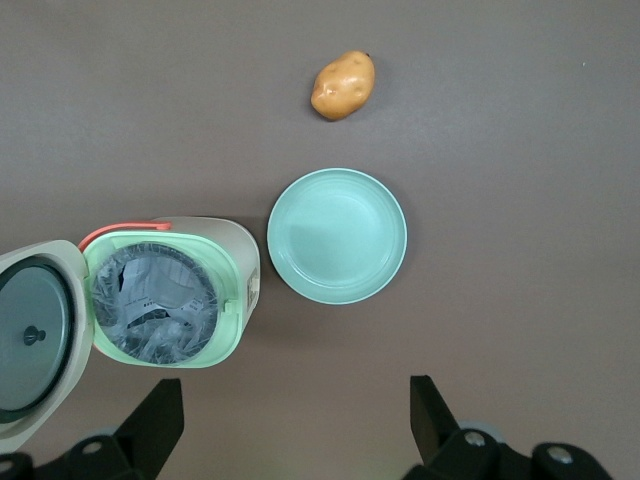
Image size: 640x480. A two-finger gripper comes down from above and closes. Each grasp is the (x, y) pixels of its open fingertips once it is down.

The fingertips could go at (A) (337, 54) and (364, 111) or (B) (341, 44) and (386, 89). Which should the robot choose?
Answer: A

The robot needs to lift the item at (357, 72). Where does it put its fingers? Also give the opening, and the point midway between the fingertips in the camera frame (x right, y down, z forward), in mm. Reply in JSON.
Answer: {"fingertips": [[326, 59], [361, 116]], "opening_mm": 87, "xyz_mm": [26, -202, 510]}

